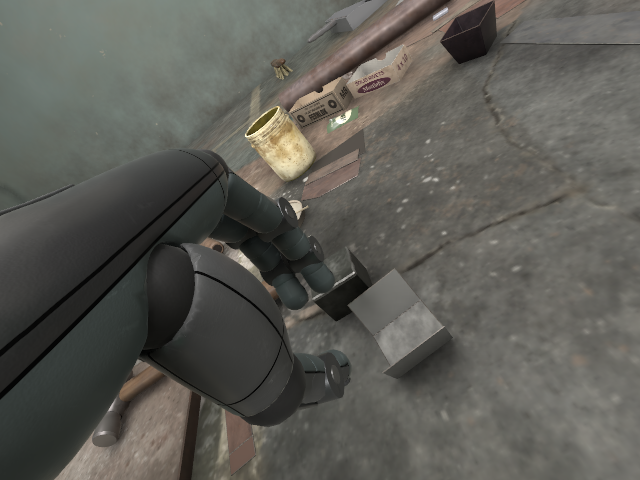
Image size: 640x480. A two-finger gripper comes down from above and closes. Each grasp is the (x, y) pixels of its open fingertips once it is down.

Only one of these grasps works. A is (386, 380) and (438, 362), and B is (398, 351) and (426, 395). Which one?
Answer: B

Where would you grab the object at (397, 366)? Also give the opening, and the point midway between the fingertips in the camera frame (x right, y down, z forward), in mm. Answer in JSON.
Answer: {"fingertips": [[414, 345], [437, 379]], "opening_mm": 34, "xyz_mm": [82, 94, 272]}

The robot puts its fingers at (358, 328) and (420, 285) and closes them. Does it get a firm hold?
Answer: Yes

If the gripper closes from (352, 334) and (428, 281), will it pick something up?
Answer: Yes

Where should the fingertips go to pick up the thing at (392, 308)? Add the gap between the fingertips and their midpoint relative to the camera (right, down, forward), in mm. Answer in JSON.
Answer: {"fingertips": [[359, 329], [414, 280]], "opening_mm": 69, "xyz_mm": [63, 61, 332]}

